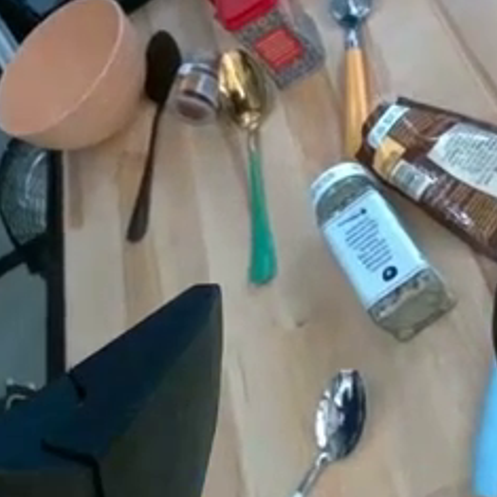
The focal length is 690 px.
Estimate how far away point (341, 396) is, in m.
0.384
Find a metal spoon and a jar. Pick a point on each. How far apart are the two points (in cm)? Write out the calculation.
Metal spoon: at (341, 411), depth ≈ 38.4 cm
Jar: at (407, 299), depth ≈ 37.4 cm
Difference across the image ≈ 7.3 cm
Depth difference = 38.4 - 37.4 = 1.0 cm
Straight-line distance = √(difference across the image² + depth difference²) = √(7.3² + 1.0²) = 7.4 cm
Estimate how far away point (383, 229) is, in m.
0.396
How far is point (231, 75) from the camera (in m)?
0.549
